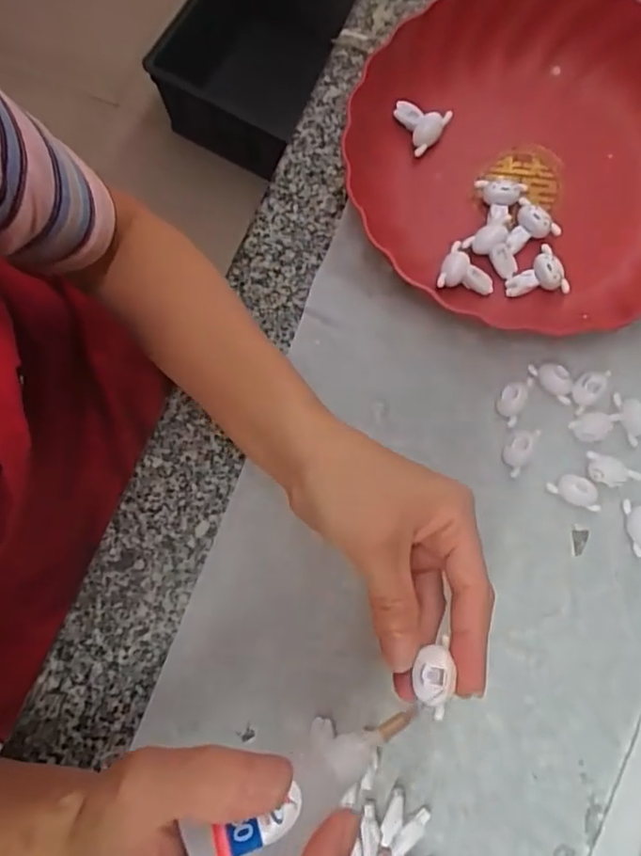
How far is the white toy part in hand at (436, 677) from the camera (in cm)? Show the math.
Opposite edges: (425, 646), (441, 720)
Physical span ≈ 3.3 cm
Apparent span = √((441 − 425)² + (720 − 646)²) = 76 px
Focal length ≈ 580 px
Depth = focal length × physical span ÷ apparent span = 580 × 3.3 ÷ 76 = 25.2 cm
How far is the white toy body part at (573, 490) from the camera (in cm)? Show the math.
Opposite edges: (546, 488), (600, 505)
Physical span ≈ 3.4 cm
Apparent span = √((600 − 546)² + (505 − 488)²) = 57 px
Depth = focal length × physical span ÷ apparent span = 580 × 3.4 ÷ 57 = 34.6 cm
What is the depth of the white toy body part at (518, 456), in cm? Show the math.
Opposite edges: (540, 431), (509, 470)
Physical span ≈ 3.1 cm
Apparent span = √((540 − 509)² + (470 − 431)²) = 50 px
Depth = focal length × physical span ÷ apparent span = 580 × 3.1 ÷ 50 = 36.0 cm
